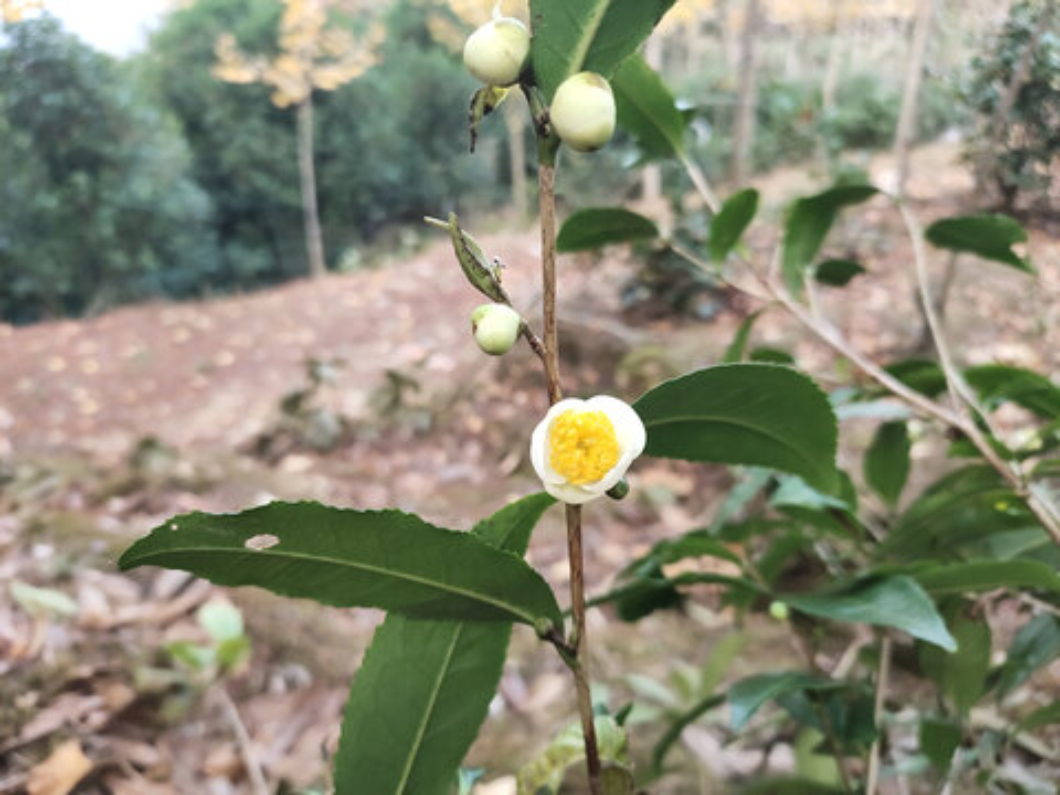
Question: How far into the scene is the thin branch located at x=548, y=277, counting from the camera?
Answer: ~8.6 inches

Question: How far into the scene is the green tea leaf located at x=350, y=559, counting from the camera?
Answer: ~9.1 inches

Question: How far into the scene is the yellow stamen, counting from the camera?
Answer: ~8.5 inches

